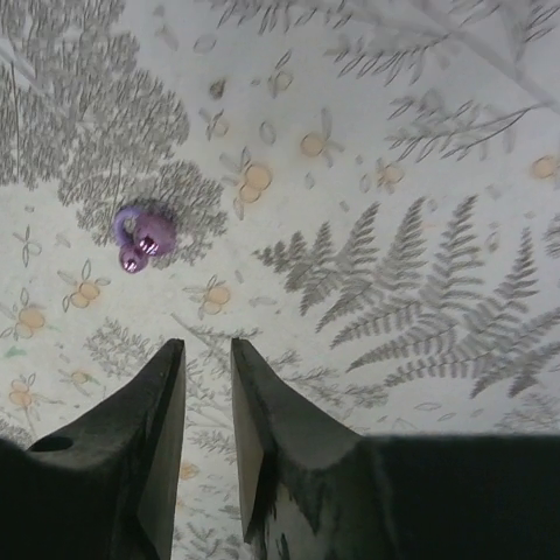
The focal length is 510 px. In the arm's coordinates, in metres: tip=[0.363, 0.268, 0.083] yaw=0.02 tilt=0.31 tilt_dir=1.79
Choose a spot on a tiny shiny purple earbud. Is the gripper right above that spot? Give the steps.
Tiny shiny purple earbud: pixel (148, 242)
Spot straight below the gripper: (220, 229)
Gap right in the image ≈ -0.030 m
Gap up in the image ≈ -0.005 m
Image right, in the arm's axes = (cos(yaw), sin(yaw)) = (cos(0.02), sin(0.02)) = (1.000, 0.020)
Image up, in the arm's axes = (-sin(yaw), cos(yaw)) = (-0.020, 1.000)
Move = gap right × image right + gap up × image up = -0.030 × (1.000, 0.020) + (-0.005) × (-0.020, 1.000) = (-0.030, -0.006) m
Goal = tip + move = (0.363, 0.268) + (-0.030, -0.006) = (0.333, 0.262) m
Distance to move = √((-0.030)² + (-0.006)²) = 0.031 m
Lined up (within 0.02 m)? 0.031 ≥ 0.02, so no
